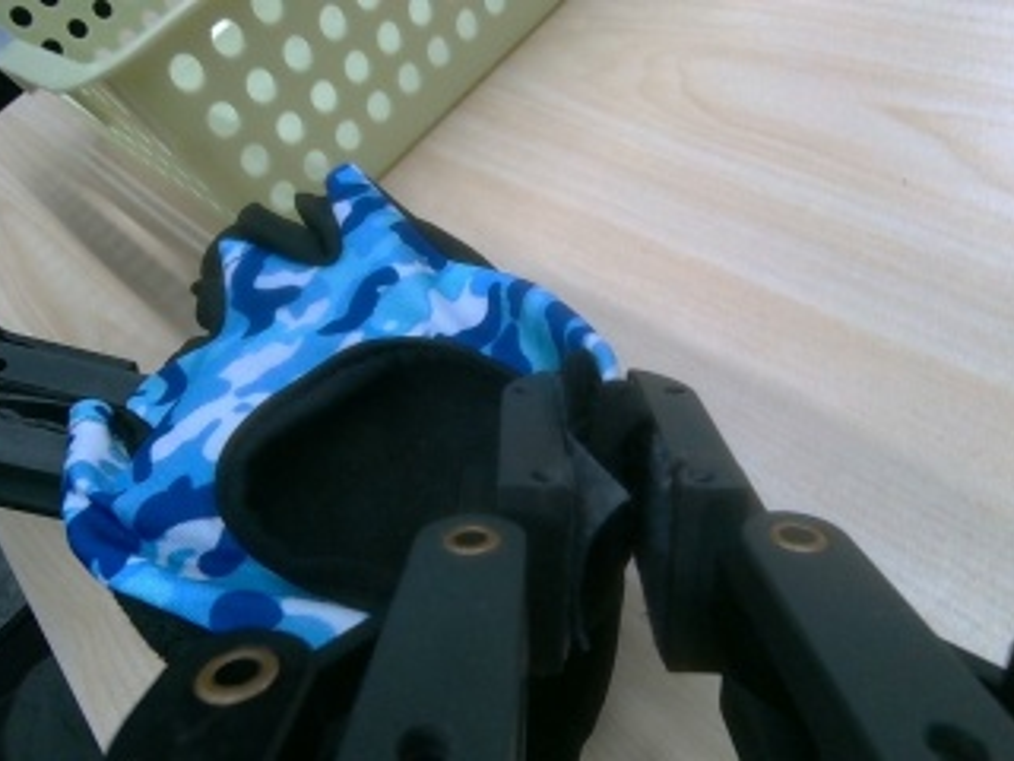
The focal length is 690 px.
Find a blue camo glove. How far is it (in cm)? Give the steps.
Pixel: (245, 515)
Opposite edges: (122, 597), (464, 263)
Apparent size = √((464 - 122)² + (597 - 263)²) = 478 px
Real size ≈ 6.3 cm
Distance = focal length · real size / apparent size = 690 · 6.3 / 478 = 9.1 cm
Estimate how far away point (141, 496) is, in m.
0.09
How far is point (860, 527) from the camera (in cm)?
13.9
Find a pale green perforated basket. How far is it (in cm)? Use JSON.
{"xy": [255, 90], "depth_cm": 20.0}
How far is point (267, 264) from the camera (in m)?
0.11
